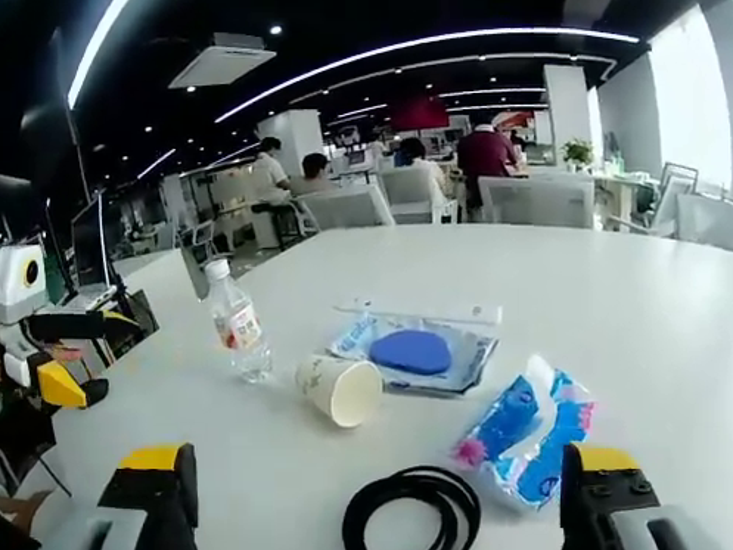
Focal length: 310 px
pixel 460,479 → pixel 359,177 length (metres) = 3.80
pixel 196,167 camera depth (metres) = 5.52
est. distance pixel 426,74 to pixel 205,78 (metres) = 3.72
pixel 226,479 to pixel 533,459 straight line (metres) = 0.31
pixel 226,479 depth (metres) = 0.26
sensor-to-pixel 205,78 distance (metres) = 2.85
